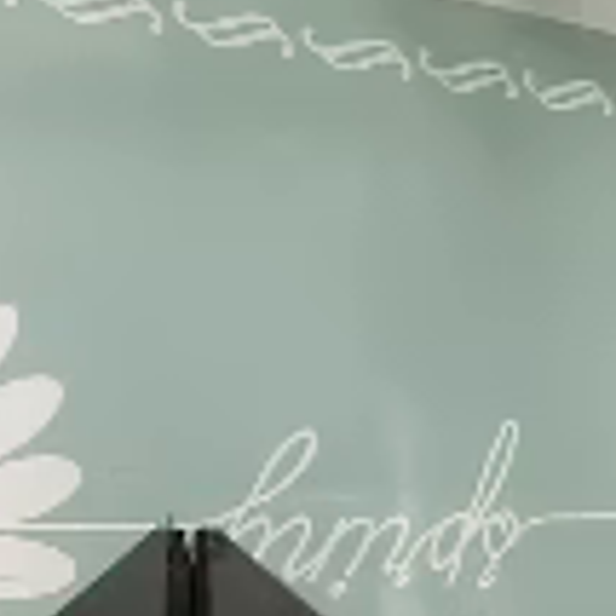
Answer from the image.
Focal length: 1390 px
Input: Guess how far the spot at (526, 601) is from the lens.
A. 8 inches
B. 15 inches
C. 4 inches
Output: B. 15 inches
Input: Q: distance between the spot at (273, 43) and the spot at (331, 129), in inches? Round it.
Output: 1 inch
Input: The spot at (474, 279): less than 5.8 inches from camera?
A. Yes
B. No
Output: B. No
